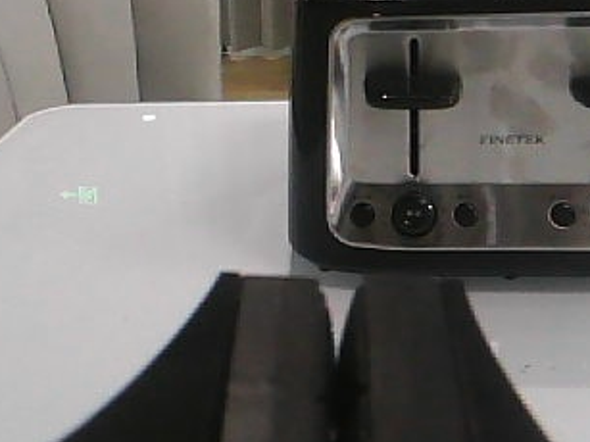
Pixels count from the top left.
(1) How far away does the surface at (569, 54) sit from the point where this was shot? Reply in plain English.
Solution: The depth is 50.5 cm.
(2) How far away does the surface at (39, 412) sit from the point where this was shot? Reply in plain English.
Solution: Roughly 47.3 cm from the viewpoint.
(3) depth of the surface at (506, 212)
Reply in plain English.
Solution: It's 54.3 cm away.
